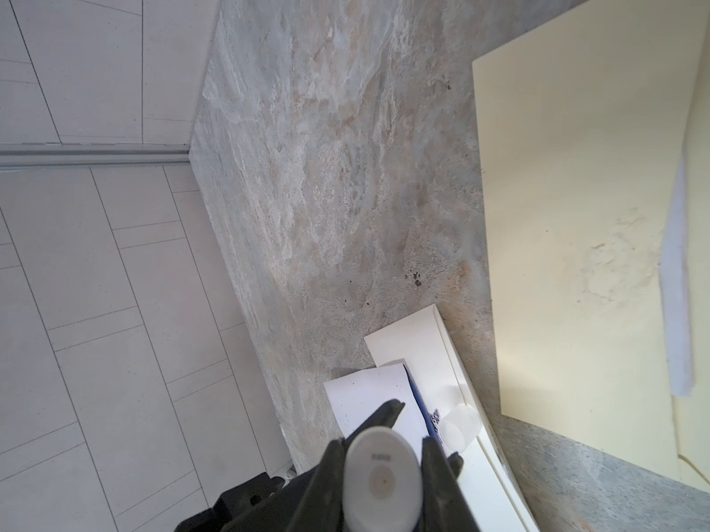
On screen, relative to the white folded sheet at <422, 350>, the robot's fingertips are lower.
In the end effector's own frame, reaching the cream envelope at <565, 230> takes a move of 4.1 inches right, 1.6 inches up and 3.7 inches forward.
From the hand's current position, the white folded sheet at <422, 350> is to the right.
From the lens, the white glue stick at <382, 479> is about 3.2 inches away.
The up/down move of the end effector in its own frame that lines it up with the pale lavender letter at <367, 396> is 6.9 inches down.
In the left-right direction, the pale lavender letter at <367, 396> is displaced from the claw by 0.3 inches left.
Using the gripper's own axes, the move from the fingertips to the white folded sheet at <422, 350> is 1.7 inches right, 3.2 inches down and 6.0 inches forward.
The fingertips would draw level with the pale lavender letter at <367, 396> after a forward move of 7.7 inches.
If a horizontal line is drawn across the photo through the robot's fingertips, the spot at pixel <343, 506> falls below it.
